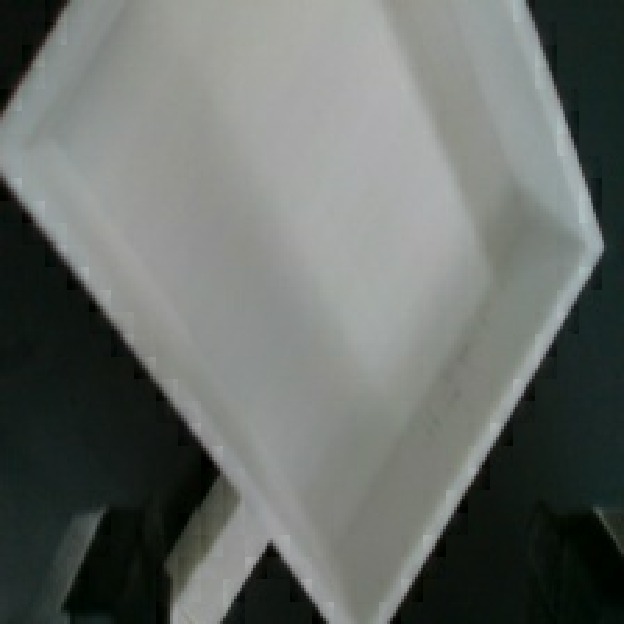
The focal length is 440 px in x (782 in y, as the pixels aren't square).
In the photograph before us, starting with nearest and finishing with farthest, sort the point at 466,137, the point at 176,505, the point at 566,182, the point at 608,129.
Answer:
the point at 566,182 → the point at 466,137 → the point at 176,505 → the point at 608,129

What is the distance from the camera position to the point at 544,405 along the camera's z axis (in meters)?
0.29

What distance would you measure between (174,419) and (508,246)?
0.16 m

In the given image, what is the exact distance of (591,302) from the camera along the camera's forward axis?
0.959 feet

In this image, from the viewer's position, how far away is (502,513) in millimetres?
296

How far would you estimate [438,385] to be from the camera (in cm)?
15.0

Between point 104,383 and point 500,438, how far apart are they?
0.23m

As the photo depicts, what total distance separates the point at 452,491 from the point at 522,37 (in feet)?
0.23

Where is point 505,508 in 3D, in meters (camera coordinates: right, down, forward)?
(0.127, 0.076, 0.296)

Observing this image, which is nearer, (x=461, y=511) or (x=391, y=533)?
(x=391, y=533)

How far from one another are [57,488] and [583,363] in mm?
317

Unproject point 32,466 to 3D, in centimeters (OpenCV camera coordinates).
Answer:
(-13.2, 4.2, 20.5)

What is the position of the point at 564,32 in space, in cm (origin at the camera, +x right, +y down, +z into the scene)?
(14.3, -8.9, 25.4)

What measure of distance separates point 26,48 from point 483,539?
0.29 m

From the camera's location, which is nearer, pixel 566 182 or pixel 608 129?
pixel 566 182

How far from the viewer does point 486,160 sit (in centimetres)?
14.6

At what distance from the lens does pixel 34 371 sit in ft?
0.65

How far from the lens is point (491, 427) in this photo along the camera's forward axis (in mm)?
128

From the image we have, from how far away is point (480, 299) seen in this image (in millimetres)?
152

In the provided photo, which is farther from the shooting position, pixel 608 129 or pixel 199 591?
pixel 608 129

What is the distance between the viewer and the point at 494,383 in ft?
0.44

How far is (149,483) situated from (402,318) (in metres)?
0.14

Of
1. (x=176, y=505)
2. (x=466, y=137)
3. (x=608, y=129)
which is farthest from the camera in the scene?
(x=608, y=129)
